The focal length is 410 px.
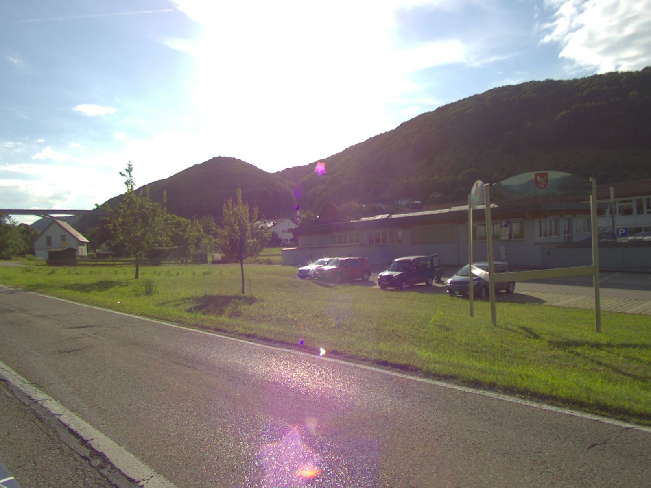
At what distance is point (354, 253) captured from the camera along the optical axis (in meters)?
45.3

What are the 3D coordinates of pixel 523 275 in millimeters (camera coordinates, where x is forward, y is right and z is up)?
(29753, 13853, -2134)

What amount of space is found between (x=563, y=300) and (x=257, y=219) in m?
14.0

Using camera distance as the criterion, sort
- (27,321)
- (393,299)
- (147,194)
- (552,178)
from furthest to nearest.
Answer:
(147,194) > (393,299) > (552,178) > (27,321)

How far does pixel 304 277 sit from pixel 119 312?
842 inches

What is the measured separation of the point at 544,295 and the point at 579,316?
7.84 m

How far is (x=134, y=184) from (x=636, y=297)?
27120mm

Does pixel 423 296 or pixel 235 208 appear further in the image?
pixel 423 296

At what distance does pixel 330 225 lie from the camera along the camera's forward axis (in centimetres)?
4895

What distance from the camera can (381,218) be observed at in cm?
5184

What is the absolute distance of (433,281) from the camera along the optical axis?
25.3 meters

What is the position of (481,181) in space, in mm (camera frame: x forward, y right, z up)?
(10309, 3816, 1508)

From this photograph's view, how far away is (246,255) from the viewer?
1712cm

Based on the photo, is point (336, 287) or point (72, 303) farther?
point (336, 287)

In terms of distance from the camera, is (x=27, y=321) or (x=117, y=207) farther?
(x=117, y=207)

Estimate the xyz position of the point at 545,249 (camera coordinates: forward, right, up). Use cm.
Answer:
(3258, 1679, -41)

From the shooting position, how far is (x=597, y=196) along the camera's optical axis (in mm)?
9715

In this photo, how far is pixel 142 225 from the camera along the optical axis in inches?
963

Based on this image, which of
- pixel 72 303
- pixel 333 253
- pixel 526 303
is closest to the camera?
pixel 72 303

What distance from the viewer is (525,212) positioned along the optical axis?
110 feet

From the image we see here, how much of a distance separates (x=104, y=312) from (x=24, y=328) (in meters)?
1.80

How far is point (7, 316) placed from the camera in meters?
8.56

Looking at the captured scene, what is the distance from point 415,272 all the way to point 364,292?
3.66 m
